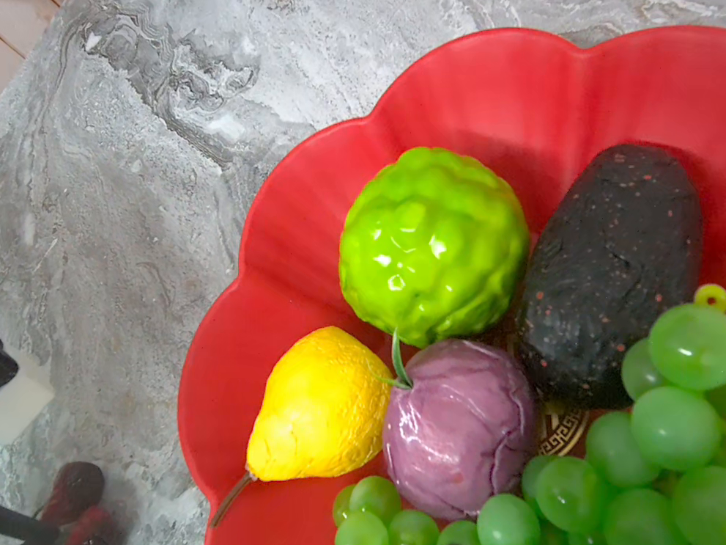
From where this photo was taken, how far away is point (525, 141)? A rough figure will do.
0.21 m

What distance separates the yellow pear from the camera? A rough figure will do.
0.18 m

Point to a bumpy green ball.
(434, 254)

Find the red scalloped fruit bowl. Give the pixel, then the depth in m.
(538, 64), 0.19 m

